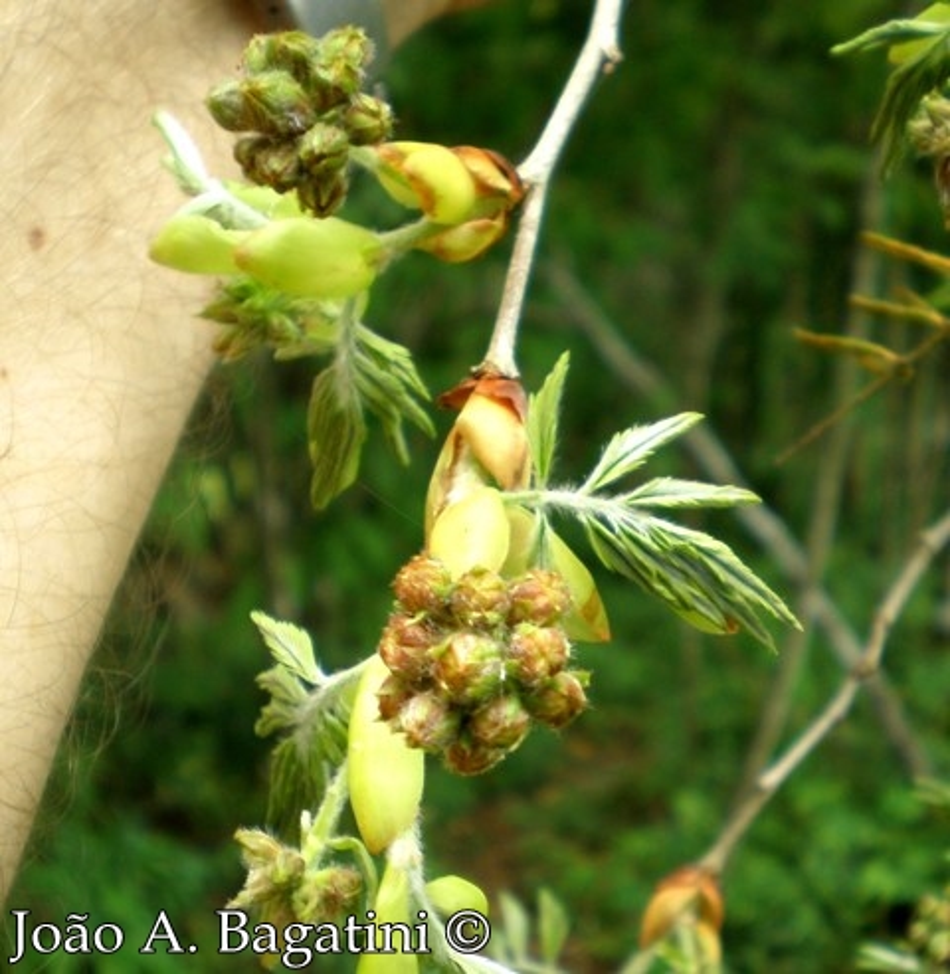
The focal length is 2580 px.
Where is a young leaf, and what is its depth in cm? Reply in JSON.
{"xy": [683, 571], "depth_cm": 33.6}
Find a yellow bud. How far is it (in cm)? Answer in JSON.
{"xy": [380, 767], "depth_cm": 31.6}
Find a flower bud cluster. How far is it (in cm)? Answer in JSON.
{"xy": [475, 662], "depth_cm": 29.8}
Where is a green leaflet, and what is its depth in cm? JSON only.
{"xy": [299, 721], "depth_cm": 34.7}
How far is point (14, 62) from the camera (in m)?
0.441
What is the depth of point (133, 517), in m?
0.431
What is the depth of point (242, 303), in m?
0.355
